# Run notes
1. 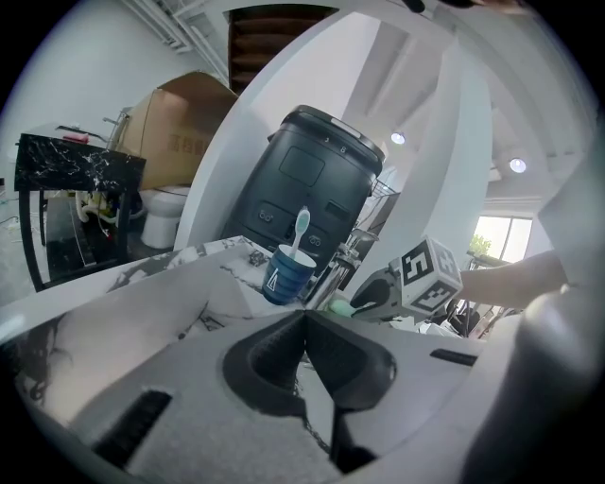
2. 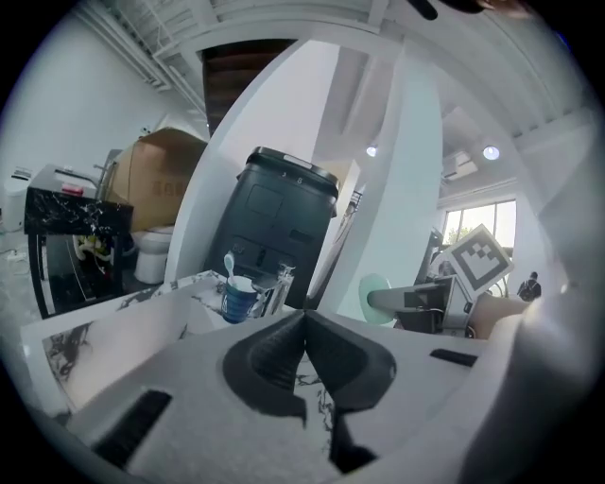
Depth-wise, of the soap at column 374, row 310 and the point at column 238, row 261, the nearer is the soap at column 374, row 310.
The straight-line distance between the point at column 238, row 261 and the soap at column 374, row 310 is 60.2 cm.
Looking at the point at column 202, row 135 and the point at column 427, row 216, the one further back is the point at column 202, row 135.
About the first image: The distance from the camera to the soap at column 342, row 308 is 27.9 cm.
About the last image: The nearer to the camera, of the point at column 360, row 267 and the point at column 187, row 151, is the point at column 360, row 267.
